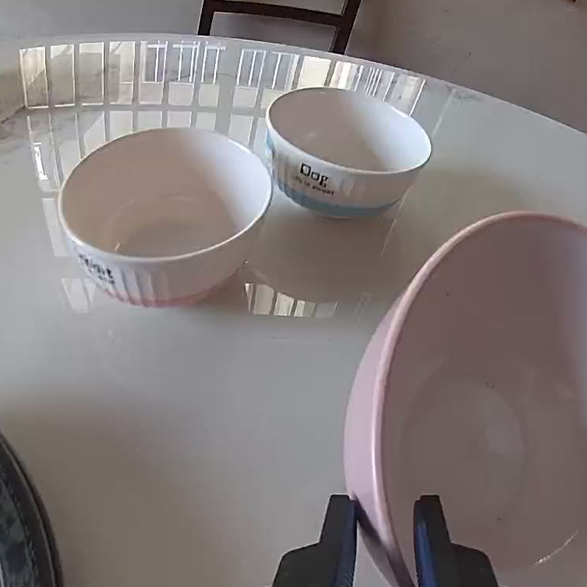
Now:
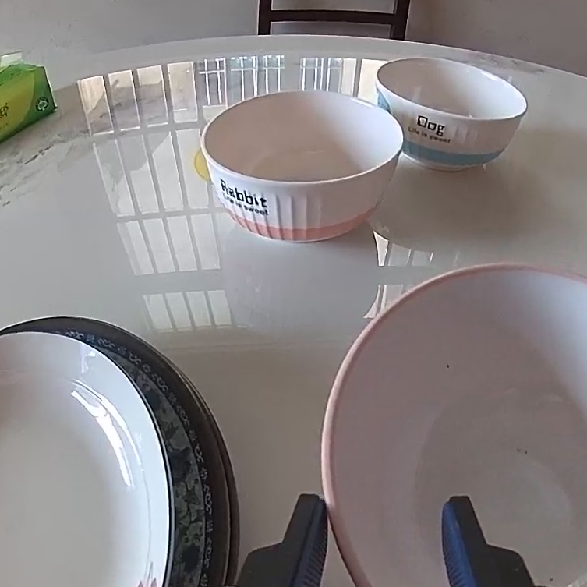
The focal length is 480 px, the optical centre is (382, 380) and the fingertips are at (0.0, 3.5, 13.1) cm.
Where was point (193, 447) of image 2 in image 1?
[27, 542]
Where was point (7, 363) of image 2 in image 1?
out of view
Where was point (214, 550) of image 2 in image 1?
out of view
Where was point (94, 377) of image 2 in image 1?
out of view
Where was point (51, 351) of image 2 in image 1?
out of view
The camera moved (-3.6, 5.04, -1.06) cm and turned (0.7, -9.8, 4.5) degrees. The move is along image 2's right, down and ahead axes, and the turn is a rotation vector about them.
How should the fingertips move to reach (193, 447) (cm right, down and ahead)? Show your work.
In image 1: (27, 542)
Lens distortion: too large to triangulate
Depth ≈ 17.4 cm
Right of the camera ≈ -7.3 cm
Down from the camera ≈ 2.6 cm
Offset = (right, down, depth) - fingertips = (-7.3, 2.6, 17.4) - (0.0, 3.5, 13.1) = (-7.3, -0.9, 4.3) cm
Between the fingers? no
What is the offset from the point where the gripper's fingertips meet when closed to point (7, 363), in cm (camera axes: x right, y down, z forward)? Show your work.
In image 1: out of view, so can't triangulate
Depth ≈ 17.3 cm
Right of the camera ≈ -17.5 cm
Down from the camera ≈ -0.8 cm
Offset = (right, down, depth) - fingertips = (-17.5, -0.8, 17.3) - (0.0, 3.5, 13.1) = (-17.5, -4.3, 4.2) cm
Between the fingers? no
